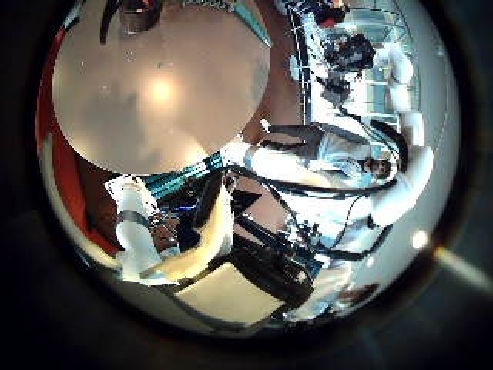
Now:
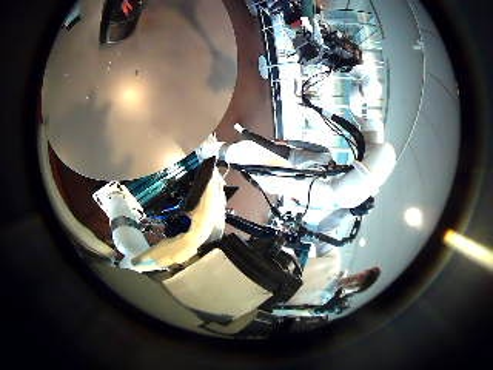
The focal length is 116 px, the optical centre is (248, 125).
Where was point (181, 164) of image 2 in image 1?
[203, 163]
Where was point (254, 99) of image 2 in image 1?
[284, 101]
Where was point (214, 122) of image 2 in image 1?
[242, 123]
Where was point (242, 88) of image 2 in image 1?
[272, 89]
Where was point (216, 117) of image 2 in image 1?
[244, 118]
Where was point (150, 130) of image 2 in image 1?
[172, 126]
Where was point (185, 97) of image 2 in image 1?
[212, 95]
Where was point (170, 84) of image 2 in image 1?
[196, 79]
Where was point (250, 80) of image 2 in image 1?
[279, 82]
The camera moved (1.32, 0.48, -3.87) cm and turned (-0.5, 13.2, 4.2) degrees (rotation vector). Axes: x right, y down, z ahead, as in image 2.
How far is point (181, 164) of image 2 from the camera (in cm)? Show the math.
Match in image 1: (203, 163)
Lens distortion: too large to triangulate
Estimated depth ≈ 41.8 cm
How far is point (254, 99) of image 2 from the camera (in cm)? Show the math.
Match in image 1: (284, 101)
Lens distortion: small
Without the rotation = (284, 101) rotated by (0.5, -13.2, -4.2) degrees = (254, 99)
Disparity in x = 254 - 254 = 0 px, too small to triangulate
Estimated depth ≈ 239.9 cm
